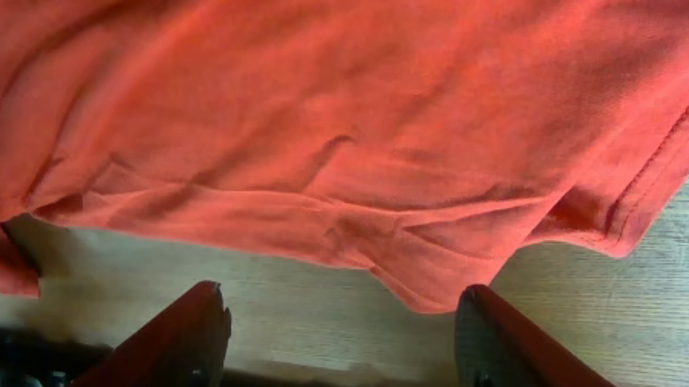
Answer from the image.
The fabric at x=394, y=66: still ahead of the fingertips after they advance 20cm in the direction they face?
Nope
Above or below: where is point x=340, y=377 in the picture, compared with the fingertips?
Below
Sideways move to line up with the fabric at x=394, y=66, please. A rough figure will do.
2cm right
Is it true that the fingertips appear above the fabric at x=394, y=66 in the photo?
Nope
